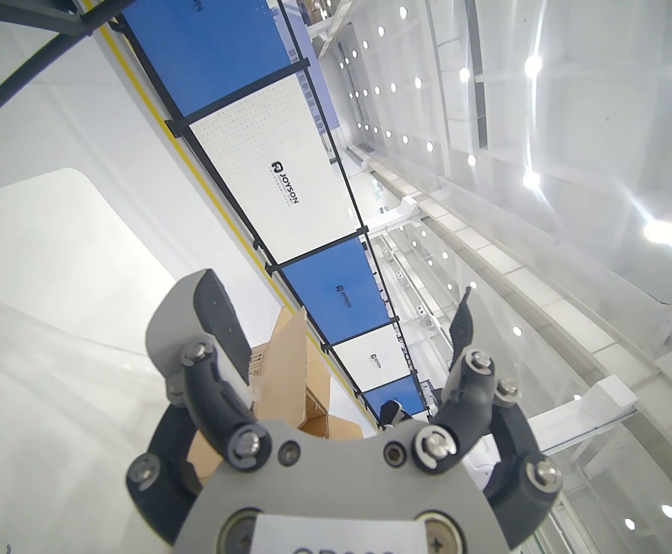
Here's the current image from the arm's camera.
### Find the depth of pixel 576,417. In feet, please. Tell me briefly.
About 17.4 feet.

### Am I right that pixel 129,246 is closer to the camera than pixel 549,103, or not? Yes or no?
yes

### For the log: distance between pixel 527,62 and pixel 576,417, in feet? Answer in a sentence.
That's roughly 26.8 feet.

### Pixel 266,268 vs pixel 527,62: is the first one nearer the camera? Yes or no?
yes

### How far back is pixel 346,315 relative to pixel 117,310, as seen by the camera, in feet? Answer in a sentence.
Pixel 346,315 is 9.4 feet farther back.

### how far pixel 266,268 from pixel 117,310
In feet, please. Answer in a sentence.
It comes to 7.7 feet.

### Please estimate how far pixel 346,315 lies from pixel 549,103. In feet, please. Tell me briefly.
Close to 21.9 feet.

